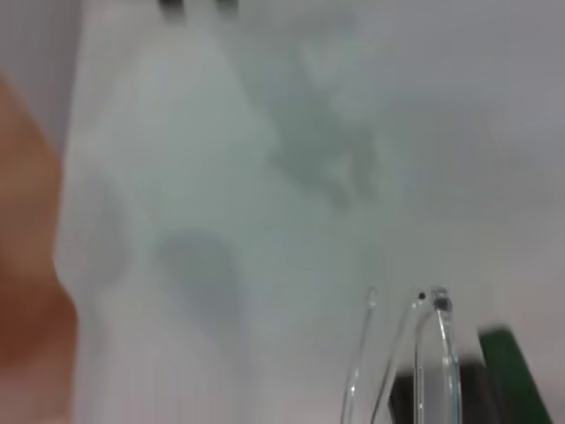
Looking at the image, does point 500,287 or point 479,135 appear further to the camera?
point 479,135

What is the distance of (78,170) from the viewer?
49.2 cm

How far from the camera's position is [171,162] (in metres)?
0.497

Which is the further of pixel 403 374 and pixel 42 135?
pixel 42 135

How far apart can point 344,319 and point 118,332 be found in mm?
164

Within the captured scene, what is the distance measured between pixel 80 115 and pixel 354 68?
284 mm

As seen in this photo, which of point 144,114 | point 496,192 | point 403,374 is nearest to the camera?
point 403,374

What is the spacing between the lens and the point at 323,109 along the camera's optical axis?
0.529 metres

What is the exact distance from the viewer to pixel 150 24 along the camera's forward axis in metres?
0.634

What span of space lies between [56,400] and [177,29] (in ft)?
1.436

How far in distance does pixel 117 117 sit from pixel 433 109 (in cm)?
31.0

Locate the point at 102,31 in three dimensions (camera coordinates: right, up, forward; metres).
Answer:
(-0.215, 0.211, 0.627)

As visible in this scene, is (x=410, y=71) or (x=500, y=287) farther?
(x=410, y=71)

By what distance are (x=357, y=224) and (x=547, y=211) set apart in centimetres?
14.9

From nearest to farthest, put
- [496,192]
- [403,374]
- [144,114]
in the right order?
1. [403,374]
2. [496,192]
3. [144,114]

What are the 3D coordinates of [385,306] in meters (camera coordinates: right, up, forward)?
(0.071, -0.068, 0.393)

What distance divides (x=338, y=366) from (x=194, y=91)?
33.0cm

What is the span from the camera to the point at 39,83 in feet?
1.872

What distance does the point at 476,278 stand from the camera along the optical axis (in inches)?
15.76

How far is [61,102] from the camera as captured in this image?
55.2cm

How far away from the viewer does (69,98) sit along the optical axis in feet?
1.817

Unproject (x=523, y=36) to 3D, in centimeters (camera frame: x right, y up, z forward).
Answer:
(24.8, 18.6, 56.9)

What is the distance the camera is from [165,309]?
39.8 centimetres
